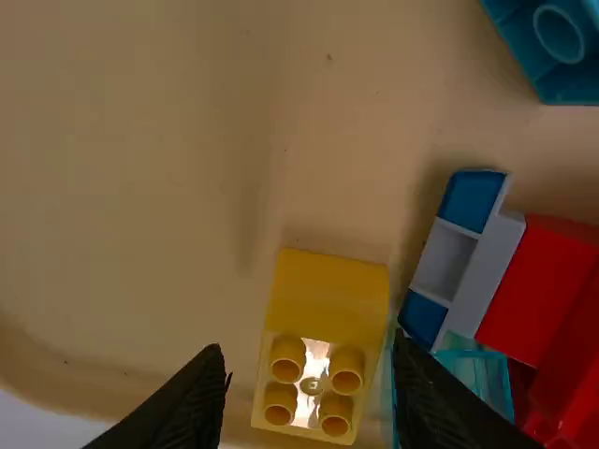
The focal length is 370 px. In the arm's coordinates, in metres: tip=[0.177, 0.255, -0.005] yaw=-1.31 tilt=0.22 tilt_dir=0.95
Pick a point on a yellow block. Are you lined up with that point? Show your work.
Yellow block: at (329, 296)
Spot straight below the gripper: (311, 352)
Offset right in the image ≈ 0.005 m
Offset up in the image ≈ 0.014 m
Image right, in the arm's axes = (cos(yaw), sin(yaw)) = (cos(-1.31), sin(-1.31)) = (0.258, -0.966)
Image up, in the arm's axes = (-sin(yaw), cos(yaw)) = (0.966, 0.258)
Move = offset right × image right + offset up × image up = 0.005 × (0.258, -0.966) + 0.014 × (0.966, 0.258) = (0.015, -0.001) m
Goal = tip + move = (0.177, 0.255) + (0.015, -0.001) = (0.192, 0.254) m
Length of the move = √(0.015² + (-0.001)²) = 0.015 m
Lined up (within 0.02 m)? 0.015 < 0.02, so yes
